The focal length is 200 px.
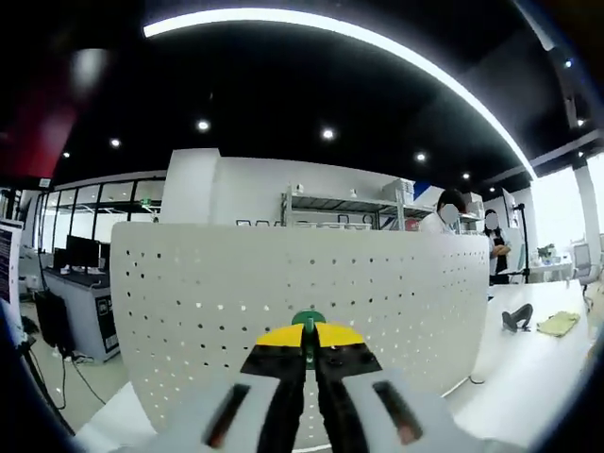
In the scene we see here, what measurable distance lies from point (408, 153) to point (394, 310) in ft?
11.817

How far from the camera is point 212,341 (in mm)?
184

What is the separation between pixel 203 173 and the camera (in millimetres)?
2299

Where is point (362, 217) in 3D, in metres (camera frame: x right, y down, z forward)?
(0.889, -0.206, 3.004)

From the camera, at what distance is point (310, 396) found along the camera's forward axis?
19.6 cm

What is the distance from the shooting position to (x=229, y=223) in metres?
2.499

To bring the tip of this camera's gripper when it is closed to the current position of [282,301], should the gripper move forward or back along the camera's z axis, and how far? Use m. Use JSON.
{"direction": "forward", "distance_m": 0.085}

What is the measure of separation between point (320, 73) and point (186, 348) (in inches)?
100.41

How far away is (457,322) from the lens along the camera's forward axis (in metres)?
0.270

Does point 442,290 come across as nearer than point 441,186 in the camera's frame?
Yes

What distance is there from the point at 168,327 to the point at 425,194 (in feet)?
13.798

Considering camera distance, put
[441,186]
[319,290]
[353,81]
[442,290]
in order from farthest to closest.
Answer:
[441,186] → [353,81] → [442,290] → [319,290]

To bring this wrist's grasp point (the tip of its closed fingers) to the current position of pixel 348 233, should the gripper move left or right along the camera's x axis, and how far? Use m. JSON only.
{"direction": "right", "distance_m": 0.055}

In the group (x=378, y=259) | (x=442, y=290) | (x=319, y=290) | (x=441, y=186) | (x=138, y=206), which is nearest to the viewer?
(x=319, y=290)

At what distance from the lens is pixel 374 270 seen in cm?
24.0

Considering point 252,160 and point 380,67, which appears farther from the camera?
point 252,160

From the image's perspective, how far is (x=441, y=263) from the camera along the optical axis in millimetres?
272

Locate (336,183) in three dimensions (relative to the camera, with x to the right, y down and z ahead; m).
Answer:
(0.478, -0.732, 3.005)

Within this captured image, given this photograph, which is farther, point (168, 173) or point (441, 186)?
point (441, 186)

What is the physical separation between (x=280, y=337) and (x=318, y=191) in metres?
2.890

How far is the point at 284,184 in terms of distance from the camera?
109.74 inches

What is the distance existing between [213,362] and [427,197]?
4191 millimetres

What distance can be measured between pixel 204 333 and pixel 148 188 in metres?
3.765

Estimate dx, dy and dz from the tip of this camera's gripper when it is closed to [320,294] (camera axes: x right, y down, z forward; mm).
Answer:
(20, 23, 96)

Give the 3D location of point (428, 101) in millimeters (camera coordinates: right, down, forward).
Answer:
(1681, -1763, 1895)

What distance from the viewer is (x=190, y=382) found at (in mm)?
165

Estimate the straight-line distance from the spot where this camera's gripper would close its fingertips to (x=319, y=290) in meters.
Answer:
0.099
